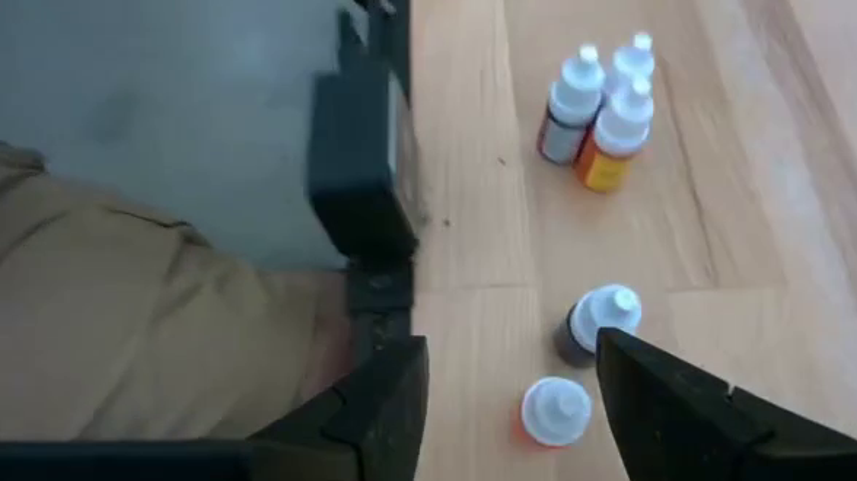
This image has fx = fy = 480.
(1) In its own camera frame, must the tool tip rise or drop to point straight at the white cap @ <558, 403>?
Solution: down
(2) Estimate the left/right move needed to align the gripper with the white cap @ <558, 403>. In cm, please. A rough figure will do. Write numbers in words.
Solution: right: one centimetre
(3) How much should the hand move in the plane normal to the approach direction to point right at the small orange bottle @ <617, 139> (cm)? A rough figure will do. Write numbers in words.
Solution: right: four centimetres / up: four centimetres
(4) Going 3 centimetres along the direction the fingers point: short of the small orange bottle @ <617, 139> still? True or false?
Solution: true
